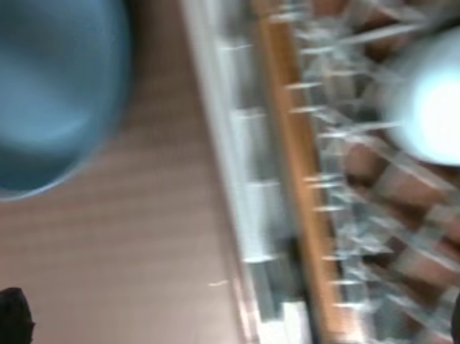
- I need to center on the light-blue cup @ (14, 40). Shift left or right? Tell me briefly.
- Left, I think.
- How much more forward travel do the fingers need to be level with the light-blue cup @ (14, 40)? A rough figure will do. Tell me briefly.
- 291 mm more.
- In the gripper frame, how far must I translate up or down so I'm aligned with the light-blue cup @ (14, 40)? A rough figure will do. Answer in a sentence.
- Shift 16 mm up to line up.
